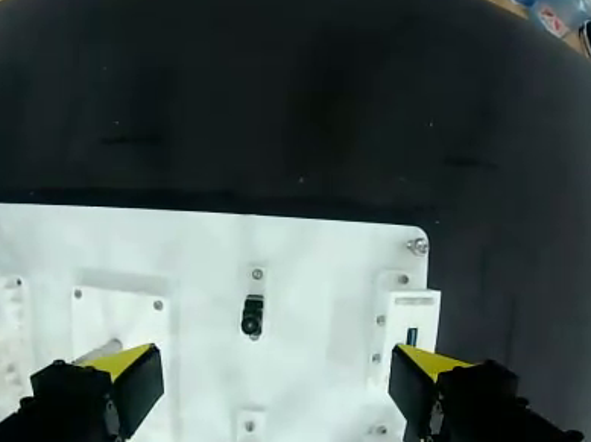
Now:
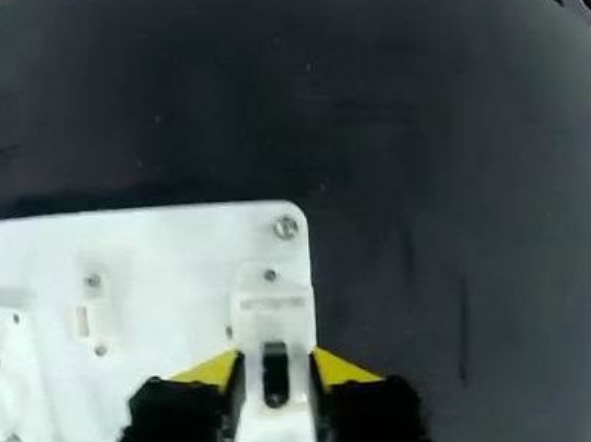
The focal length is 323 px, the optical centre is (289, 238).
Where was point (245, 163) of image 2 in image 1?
[384, 190]
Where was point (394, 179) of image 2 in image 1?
[481, 215]
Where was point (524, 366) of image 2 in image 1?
[547, 364]
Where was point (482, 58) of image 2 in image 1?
[543, 120]
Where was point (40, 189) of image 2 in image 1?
[183, 182]
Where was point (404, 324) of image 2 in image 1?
[476, 322]
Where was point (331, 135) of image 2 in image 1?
[444, 177]
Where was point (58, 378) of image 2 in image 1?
[192, 363]
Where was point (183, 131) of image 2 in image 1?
[335, 155]
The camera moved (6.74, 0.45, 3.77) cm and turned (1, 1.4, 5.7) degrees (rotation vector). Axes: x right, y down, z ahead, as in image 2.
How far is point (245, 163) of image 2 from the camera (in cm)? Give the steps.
Same point in image 1: (384, 190)
Lens distortion: small
Corrected for the turn = (384, 190) rotated by (-1, -1.4, -5.7) degrees = (370, 187)
Disparity in x = 370 − 245 = 125 px
Pixels from centre = 370 − 289 = 81 px
Depth = (focal length × move right − pixels from centre × move ahead) / disparity = (323 × 6.74 − 81 × 3.77) / 125 = (2177.02 − 305.37) / 125 = 1871.65 / 125 = 15.0 cm
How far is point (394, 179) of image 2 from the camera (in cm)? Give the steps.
Same point in image 1: (481, 215)
Lens distortion: too large to triangulate
Depth by eye ≈ 14.8 cm
